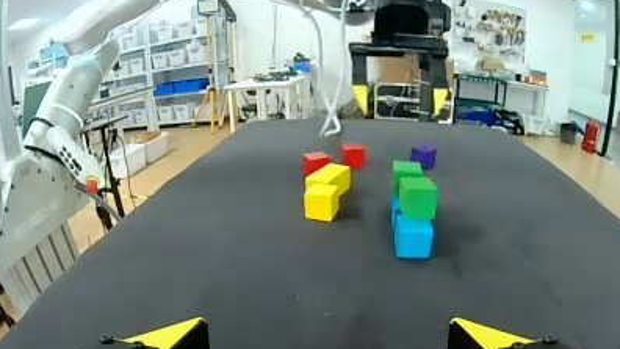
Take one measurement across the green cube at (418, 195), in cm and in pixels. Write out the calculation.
Actual size ≈ 3.9 cm
Opposite edges: (418, 177), (418, 219)
Size in the image = 219 − 177 = 42 px
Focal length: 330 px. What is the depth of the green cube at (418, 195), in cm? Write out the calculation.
Distance = focal length × actual size / size in the image = 330 × 3.9 / 42 = 30.6 cm
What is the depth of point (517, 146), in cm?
65.5
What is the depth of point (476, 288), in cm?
25.2
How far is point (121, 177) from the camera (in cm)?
254.4
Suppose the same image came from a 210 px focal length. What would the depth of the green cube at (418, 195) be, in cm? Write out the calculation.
Distance = focal length × actual size / size in the image = 210 × 3.9 / 42 = 19.5 cm
